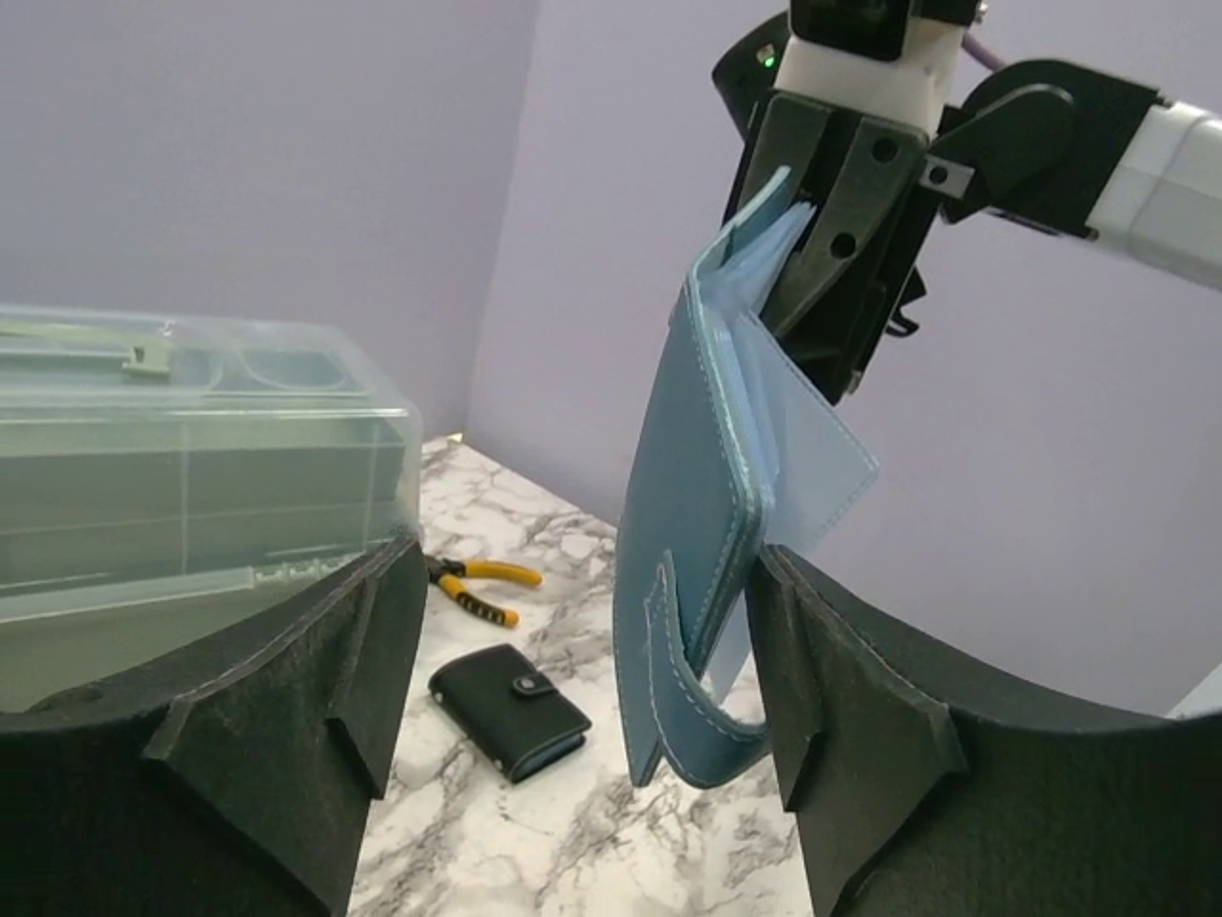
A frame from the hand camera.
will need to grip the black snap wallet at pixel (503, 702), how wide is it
About 73 mm
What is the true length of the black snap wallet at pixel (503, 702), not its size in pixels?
About 107 mm
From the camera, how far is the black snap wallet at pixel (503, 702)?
About 541 mm
